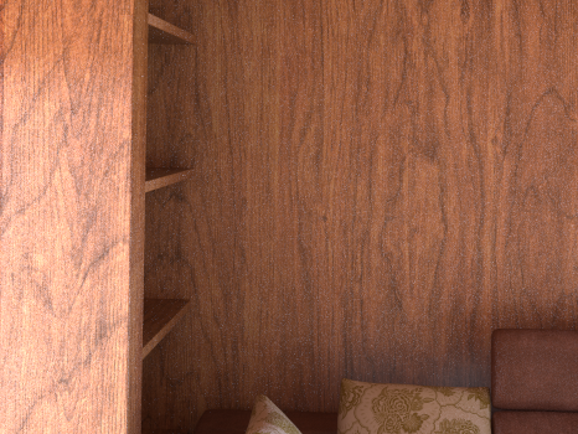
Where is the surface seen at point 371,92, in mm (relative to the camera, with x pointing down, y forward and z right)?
(-355, 3110, 235)

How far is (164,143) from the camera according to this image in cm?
316

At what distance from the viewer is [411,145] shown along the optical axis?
10.2 feet

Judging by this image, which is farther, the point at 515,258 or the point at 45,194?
the point at 515,258

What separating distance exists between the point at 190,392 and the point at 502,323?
0.92 m

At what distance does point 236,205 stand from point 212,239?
12cm

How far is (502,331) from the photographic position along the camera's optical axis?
2.95 meters

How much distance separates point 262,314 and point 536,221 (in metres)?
0.83

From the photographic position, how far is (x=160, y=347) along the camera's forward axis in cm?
322

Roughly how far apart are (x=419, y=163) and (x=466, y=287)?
14.9 inches

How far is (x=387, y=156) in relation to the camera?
312 cm

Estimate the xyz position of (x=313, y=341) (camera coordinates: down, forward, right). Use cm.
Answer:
(36, 318, 7)

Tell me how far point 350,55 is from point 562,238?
80 cm

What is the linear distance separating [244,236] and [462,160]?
66 cm

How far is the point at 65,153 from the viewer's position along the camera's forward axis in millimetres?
2334

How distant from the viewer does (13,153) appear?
2341 millimetres

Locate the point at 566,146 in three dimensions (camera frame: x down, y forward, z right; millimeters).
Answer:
(-199, 3083, 785)

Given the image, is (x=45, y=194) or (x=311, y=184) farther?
(x=311, y=184)

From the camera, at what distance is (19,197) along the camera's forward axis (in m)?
2.35

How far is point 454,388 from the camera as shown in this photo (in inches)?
115

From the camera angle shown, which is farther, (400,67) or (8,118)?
(400,67)
